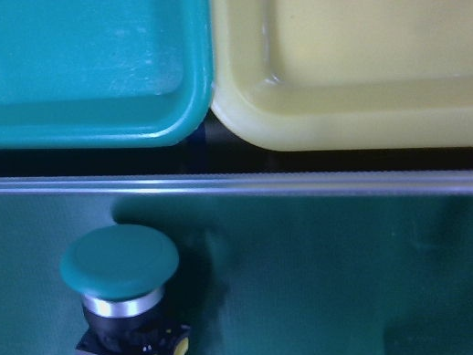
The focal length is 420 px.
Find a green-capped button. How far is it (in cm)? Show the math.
Pixel: (119, 262)
Opposite edges: (61, 262), (177, 262)
Size in pixels = 177 - 61 = 116 px
Physical size: about 4.0 cm
Depth = focal length * physical size / size in pixels = 420 * 4.0 / 116 = 14.5 cm
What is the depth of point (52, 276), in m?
0.183
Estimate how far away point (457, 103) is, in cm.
15.2
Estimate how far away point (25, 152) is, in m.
0.235
